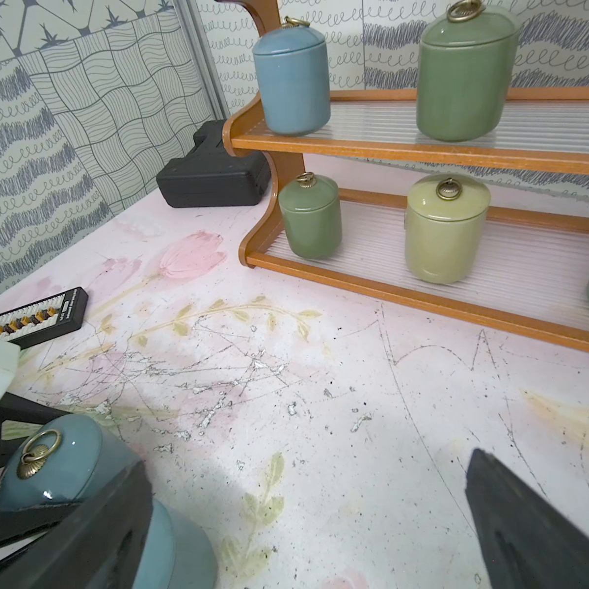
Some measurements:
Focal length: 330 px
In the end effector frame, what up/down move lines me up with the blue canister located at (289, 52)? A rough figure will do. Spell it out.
Up by thirteen centimetres.

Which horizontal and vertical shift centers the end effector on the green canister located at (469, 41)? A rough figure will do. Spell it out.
Right by twelve centimetres and up by thirteen centimetres.

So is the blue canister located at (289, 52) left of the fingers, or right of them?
Left.

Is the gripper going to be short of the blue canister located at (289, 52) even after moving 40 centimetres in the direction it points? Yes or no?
No.

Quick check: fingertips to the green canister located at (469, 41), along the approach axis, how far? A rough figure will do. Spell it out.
Twenty-four centimetres.

